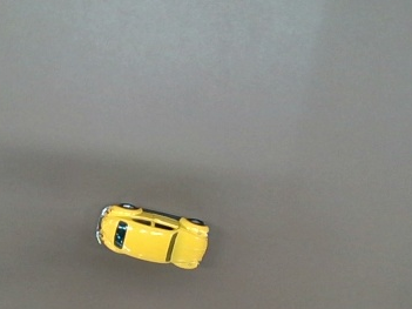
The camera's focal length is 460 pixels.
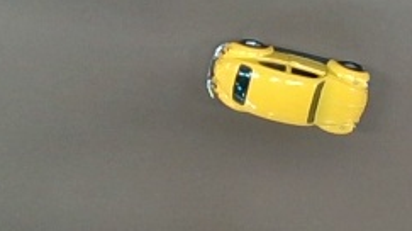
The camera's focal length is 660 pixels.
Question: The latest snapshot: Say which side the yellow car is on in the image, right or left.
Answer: Right.

